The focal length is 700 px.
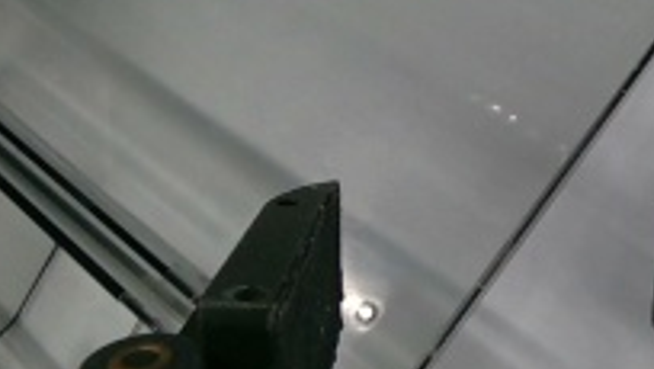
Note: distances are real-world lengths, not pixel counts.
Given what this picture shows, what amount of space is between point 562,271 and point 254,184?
0.255ft

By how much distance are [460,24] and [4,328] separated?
14.9 centimetres

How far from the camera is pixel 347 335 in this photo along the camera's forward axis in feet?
0.504

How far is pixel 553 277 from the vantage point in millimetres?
133

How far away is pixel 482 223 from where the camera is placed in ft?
0.468

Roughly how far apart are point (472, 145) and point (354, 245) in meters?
0.035

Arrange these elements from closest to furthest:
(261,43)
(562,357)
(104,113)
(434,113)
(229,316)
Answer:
(229,316) < (562,357) < (434,113) < (261,43) < (104,113)

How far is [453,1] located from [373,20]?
2.0 centimetres

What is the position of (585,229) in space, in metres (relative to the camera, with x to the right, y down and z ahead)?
(0.051, 0.009, 0.132)

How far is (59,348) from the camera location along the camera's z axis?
0.195m

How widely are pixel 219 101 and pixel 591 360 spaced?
11.1cm

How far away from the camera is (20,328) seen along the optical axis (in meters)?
0.204

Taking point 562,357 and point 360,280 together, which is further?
point 360,280

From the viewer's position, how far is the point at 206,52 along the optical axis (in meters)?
0.191

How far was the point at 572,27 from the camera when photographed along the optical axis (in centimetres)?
14.0

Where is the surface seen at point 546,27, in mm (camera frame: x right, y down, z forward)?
(47, -33, 143)

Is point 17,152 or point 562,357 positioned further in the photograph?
point 17,152

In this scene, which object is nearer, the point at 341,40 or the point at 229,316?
the point at 229,316

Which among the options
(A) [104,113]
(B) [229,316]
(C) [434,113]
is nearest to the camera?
(B) [229,316]

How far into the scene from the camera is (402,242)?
0.496 ft

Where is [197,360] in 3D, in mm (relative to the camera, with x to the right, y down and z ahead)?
(-11, 16, 64)

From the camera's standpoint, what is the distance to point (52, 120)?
21.6cm
